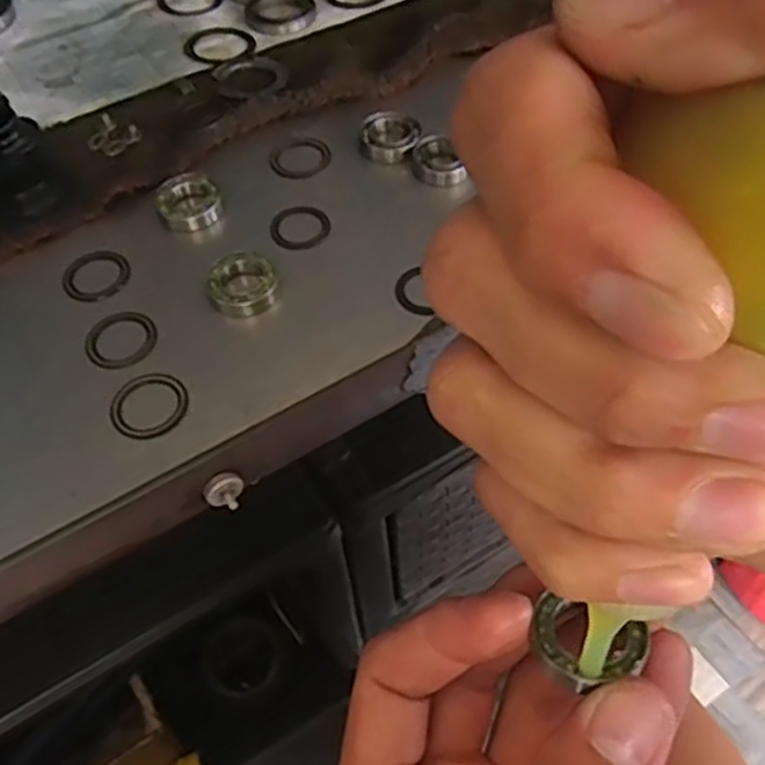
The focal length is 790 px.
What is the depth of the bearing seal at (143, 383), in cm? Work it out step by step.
Edge pixels: (109, 407), (188, 406)
Actual size ≈ 2.7 cm
Size in pixels = sqrt((188 - 109)^2 + (407 - 406)^2) = 79 px
Distance from the camera = focal length * actual size / size in pixels = 790 * 2.7 / 79 = 27.0 cm
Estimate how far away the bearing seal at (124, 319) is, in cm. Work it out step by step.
Edge pixels: (84, 341), (157, 341)
Actual size ≈ 2.6 cm
Size in pixels = 157 - 84 = 73 px
Distance from the camera = focal length * actual size / size in pixels = 790 * 2.6 / 73 = 28.1 cm
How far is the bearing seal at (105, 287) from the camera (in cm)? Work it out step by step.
Edge pixels: (62, 276), (130, 276)
Actual size ≈ 2.6 cm
Size in pixels = 130 - 62 = 68 px
Distance from the camera = focal length * actual size / size in pixels = 790 * 2.6 / 68 = 30.2 cm
